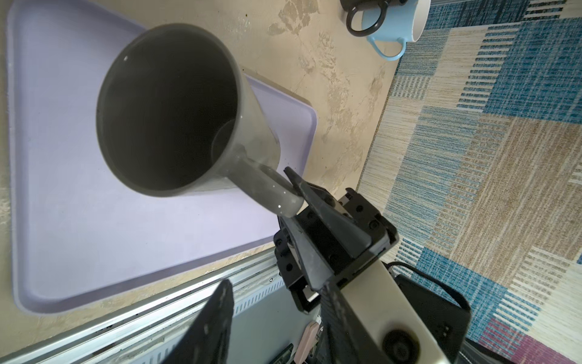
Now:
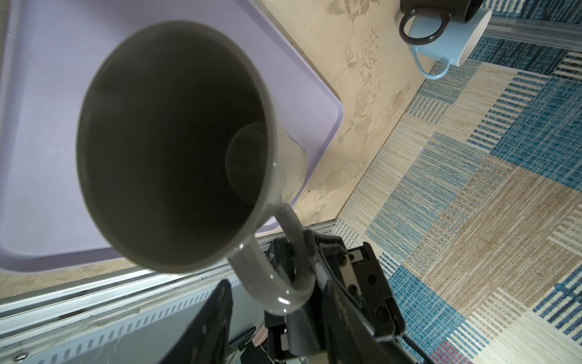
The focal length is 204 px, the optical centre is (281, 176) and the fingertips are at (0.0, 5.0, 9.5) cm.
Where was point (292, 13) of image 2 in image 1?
[235, 46]
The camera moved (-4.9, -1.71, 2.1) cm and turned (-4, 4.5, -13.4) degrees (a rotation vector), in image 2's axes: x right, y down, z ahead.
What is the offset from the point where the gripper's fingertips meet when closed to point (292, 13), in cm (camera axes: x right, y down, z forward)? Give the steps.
Same point in image 1: (235, 46)
Lens distortion: small
With the camera's turn undone = (235, 46) rotated by (4, -4.5, 13.4) degrees = (251, 13)
Parallax in x = 251 - 292 = -41 px
Pixels from centre = 251 - 281 = -30 px
Depth = (focal length * move right - pixels from centre * move ahead) / parallax = (204 * (-4.9) - (-30) * 2.1) / (-41) = (-999.6 - (-63)) / (-41) = -936.6 / (-41) = 22.8 cm
Right of the camera: about 1.3 cm
Down from the camera: about -17.1 cm
From the fingertips = (right, down, depth) - fingertips = (1.3, -17.1, 22.8) - (0.0, 5.0, 9.5) = (1.3, -22.1, 13.3) cm
Would the fingertips close on that exact spot? no
